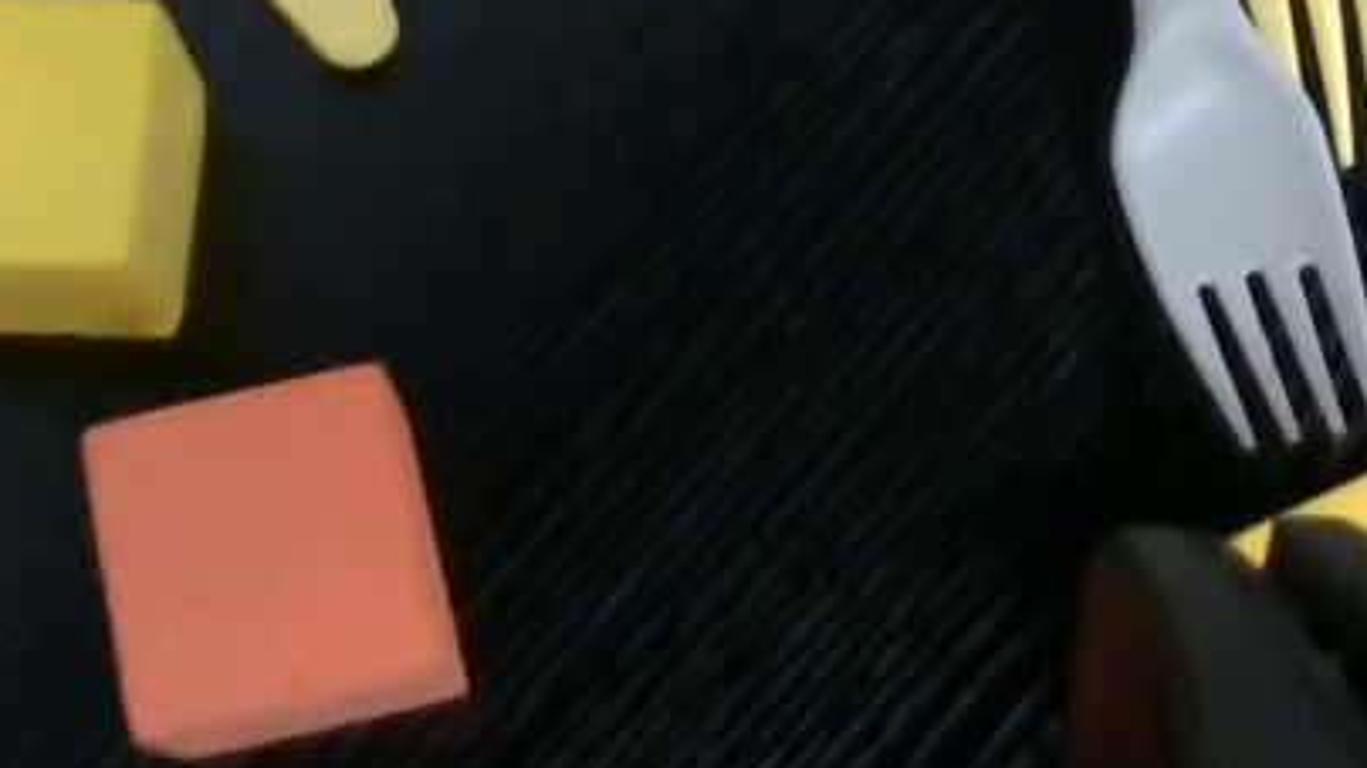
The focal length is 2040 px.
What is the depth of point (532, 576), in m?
0.255
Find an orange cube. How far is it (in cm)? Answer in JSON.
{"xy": [262, 522], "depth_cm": 22.4}
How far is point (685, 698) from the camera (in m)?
0.249
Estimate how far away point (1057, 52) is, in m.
0.274
